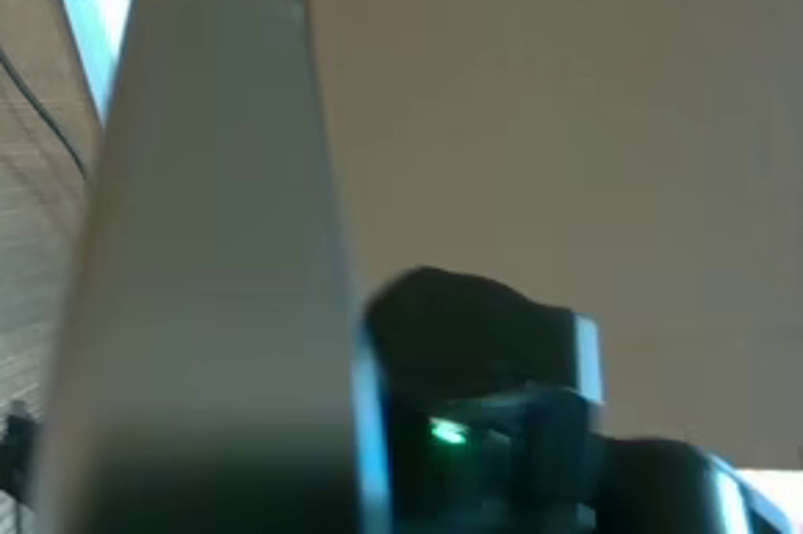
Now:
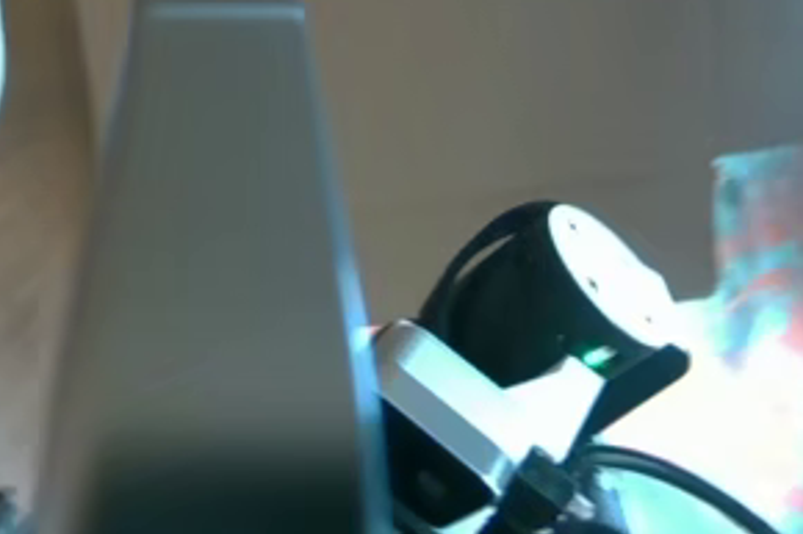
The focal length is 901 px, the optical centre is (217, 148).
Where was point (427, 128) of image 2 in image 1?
[698, 250]
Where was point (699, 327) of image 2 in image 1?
out of view
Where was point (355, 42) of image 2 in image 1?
[615, 156]
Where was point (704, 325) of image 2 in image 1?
out of view
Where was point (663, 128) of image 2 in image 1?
out of view
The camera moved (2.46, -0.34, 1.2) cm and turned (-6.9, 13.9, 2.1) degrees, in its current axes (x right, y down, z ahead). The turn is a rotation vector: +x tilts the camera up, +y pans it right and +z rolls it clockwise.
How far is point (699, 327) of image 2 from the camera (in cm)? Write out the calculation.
Match in image 1: out of view, so can't triangulate
Depth ≈ 237.2 cm
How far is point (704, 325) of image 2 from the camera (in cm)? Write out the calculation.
Match in image 1: out of view, so can't triangulate
Depth ≈ 236.5 cm
